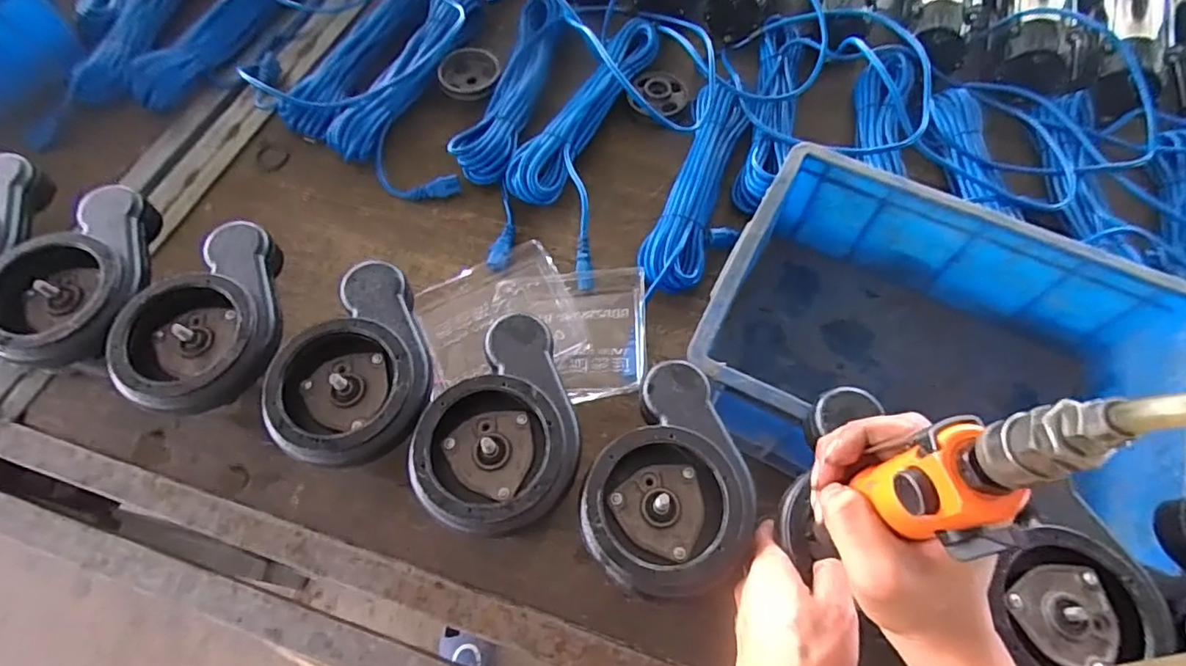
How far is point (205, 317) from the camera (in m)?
0.467
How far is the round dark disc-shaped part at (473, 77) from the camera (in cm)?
85.2
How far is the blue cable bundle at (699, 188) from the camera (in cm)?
74.1
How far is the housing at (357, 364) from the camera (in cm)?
46.7
